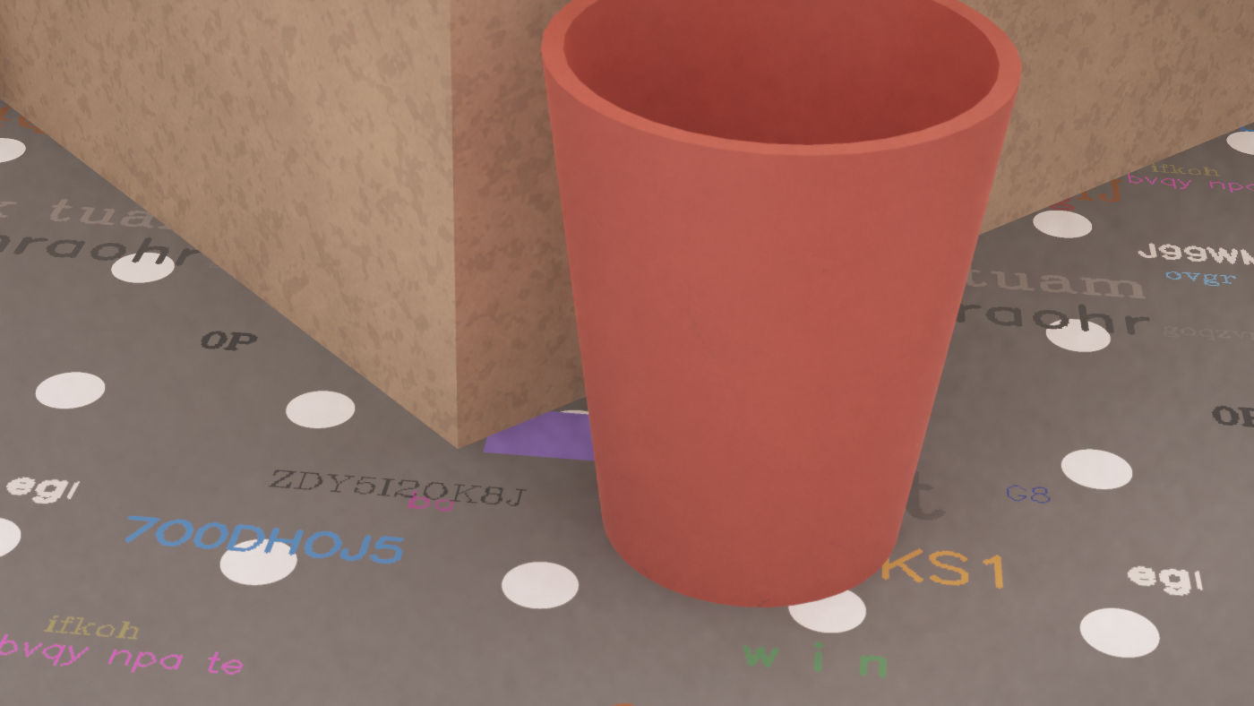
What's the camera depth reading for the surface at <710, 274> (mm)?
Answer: Roughly 292 mm from the viewpoint.
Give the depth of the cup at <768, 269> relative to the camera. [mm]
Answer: It's about 289 mm away.
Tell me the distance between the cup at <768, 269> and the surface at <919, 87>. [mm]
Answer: I'd say 54 mm.
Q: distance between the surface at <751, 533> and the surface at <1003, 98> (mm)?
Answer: Estimated: 72 mm.
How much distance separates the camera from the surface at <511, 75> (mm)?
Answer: Roughly 334 mm.
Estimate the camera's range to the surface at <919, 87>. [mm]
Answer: Close to 328 mm.
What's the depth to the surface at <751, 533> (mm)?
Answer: Close to 318 mm.
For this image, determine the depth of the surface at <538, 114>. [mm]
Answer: About 341 mm from the camera.
